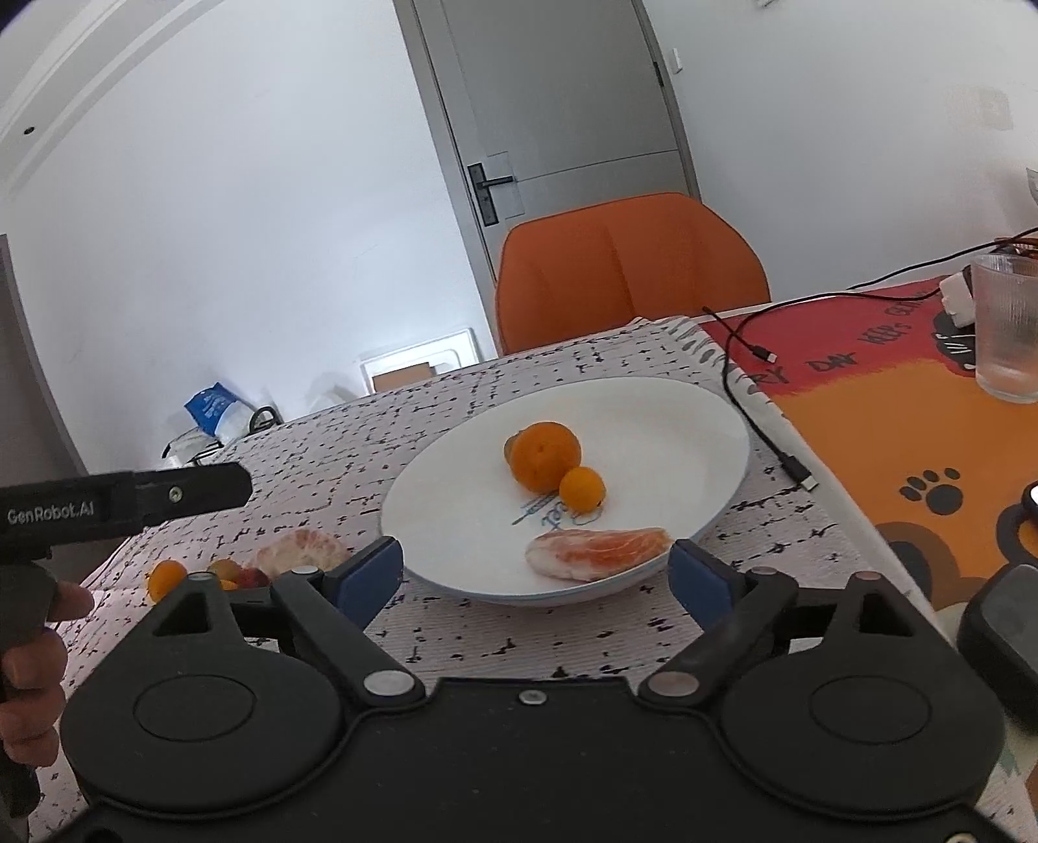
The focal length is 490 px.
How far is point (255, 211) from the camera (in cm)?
155.4
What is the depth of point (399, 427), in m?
0.47
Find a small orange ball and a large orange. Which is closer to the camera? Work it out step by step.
Small orange ball: at (582, 490), depth: about 25.8 cm
Large orange: at (545, 452), depth: about 28.9 cm
Comparison: 25.8 < 28.9
Answer: small orange ball
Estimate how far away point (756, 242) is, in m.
1.27
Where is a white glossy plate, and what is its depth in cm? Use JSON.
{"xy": [668, 446], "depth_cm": 28.3}
